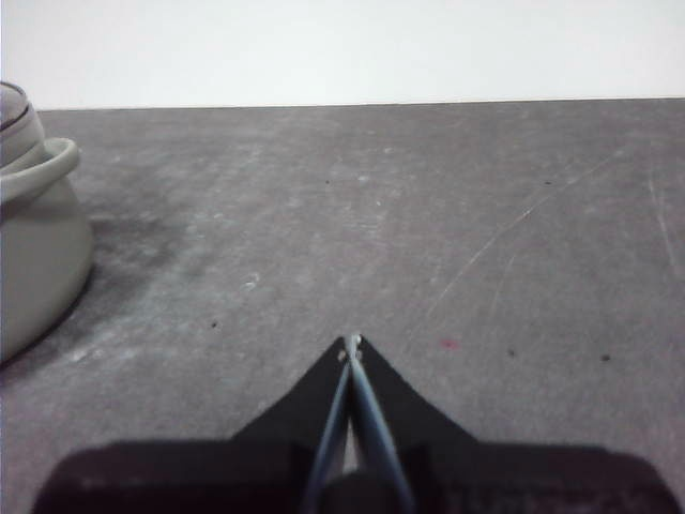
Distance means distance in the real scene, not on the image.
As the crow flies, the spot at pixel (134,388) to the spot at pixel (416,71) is 599 mm.
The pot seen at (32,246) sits 296 mm from the camera.
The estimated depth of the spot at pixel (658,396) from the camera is 256 mm.
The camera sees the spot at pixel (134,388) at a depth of 290 mm.
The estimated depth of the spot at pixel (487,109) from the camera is 688 mm.
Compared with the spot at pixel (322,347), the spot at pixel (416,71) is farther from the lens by 410 mm.
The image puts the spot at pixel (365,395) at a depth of 98 mm.
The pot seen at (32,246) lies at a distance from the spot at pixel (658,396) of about 368 mm.
